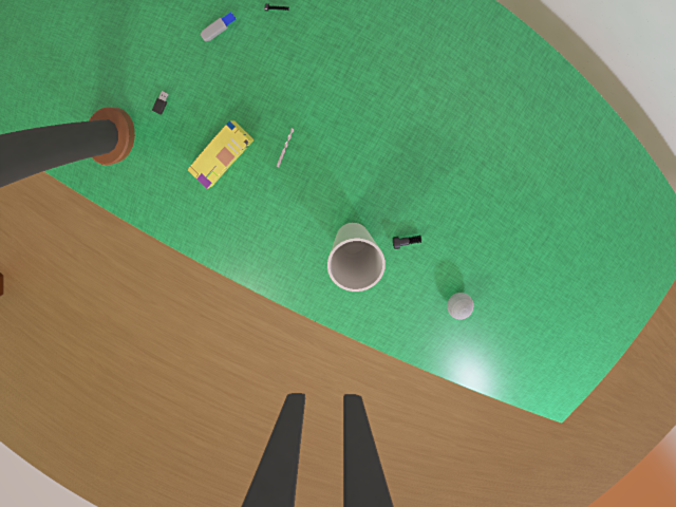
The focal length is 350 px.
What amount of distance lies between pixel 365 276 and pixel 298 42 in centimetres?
32.6

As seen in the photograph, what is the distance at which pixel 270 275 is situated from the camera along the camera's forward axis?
53.3 centimetres

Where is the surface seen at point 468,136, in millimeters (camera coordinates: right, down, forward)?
(185, -166, 457)

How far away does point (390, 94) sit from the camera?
17.25 inches

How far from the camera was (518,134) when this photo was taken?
17.86 inches

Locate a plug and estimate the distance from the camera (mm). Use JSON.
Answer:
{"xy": [217, 26], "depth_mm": 389}

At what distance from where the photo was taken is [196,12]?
388 millimetres

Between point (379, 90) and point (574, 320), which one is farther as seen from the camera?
point (574, 320)

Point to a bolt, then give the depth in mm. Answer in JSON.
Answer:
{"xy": [406, 241], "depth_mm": 498}

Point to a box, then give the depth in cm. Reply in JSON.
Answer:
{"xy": [220, 154], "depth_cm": 44.2}

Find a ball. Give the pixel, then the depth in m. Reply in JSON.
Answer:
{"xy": [459, 305], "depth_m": 0.511}

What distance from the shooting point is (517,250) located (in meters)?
0.520

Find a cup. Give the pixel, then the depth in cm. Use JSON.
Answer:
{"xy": [355, 259], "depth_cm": 49.8}

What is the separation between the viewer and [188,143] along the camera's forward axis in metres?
0.458

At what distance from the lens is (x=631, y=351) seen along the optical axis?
1811 mm

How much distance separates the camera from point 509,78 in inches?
16.69

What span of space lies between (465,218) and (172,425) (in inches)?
90.35

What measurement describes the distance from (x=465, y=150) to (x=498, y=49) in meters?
0.163

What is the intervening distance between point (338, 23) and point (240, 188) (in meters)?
0.269

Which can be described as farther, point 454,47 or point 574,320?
point 574,320

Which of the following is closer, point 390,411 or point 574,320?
point 574,320

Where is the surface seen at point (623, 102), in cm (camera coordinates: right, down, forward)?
(58.2, -30.6, 50.3)
